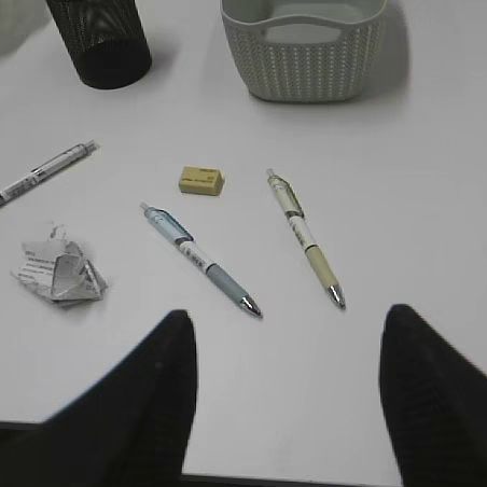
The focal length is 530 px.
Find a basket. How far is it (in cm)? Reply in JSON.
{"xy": [301, 51], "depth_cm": 45.2}
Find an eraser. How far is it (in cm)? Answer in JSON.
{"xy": [205, 182], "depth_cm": 44.2}
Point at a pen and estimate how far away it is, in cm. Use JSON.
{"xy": [159, 220], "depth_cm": 42.3}
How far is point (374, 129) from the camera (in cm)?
48.7
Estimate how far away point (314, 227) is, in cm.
42.0
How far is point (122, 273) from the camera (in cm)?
40.2
